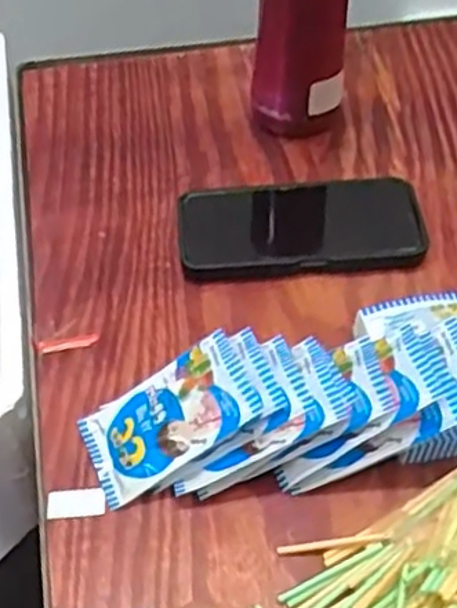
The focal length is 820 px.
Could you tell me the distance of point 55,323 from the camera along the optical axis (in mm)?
549

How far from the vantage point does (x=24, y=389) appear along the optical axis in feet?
1.656

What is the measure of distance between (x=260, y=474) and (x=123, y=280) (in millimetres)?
186

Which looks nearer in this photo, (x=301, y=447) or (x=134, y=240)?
(x=301, y=447)

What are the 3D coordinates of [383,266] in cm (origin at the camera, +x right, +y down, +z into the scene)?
(10.5, -2.4, 57.7)

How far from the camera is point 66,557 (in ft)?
1.414

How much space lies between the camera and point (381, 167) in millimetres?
651

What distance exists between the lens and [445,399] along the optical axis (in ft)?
1.445

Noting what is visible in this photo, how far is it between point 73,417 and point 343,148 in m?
0.314

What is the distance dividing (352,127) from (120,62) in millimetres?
212

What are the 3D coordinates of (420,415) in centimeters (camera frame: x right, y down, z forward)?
(10.2, 6.0, 44.1)

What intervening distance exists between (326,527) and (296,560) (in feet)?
0.083

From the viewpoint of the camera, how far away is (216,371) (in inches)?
18.18

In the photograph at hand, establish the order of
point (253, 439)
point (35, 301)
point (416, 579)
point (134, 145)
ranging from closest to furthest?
point (416, 579)
point (253, 439)
point (35, 301)
point (134, 145)

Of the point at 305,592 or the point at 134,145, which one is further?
the point at 134,145

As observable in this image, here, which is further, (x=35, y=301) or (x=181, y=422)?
(x=35, y=301)

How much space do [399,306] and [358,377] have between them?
77 mm

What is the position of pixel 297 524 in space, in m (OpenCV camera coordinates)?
(0.038, 0.122, 0.445)

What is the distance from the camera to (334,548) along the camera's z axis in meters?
0.431

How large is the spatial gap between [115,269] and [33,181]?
4.77 inches

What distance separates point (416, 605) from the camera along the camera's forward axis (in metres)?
0.399

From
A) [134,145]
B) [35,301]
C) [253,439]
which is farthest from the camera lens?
[134,145]

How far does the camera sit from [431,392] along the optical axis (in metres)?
0.444
